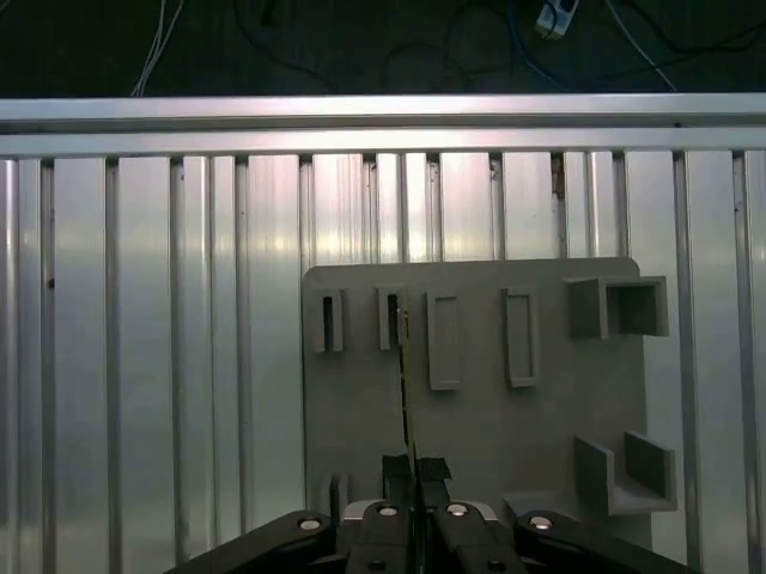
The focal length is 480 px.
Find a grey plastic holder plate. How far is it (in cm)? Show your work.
Pixel: (528, 349)
Endpoints: (304, 398), (642, 388)
Span in pixels = sqrt((642 - 304)^2 + (398 - 388)^2) = 338 px
True span: about 20.7 cm
Distance = focal length * true span / span in pixels = 480 * 20.7 / 338 = 29.4 cm
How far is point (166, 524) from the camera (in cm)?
28.4
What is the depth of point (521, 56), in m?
1.174
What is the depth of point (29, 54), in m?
1.142
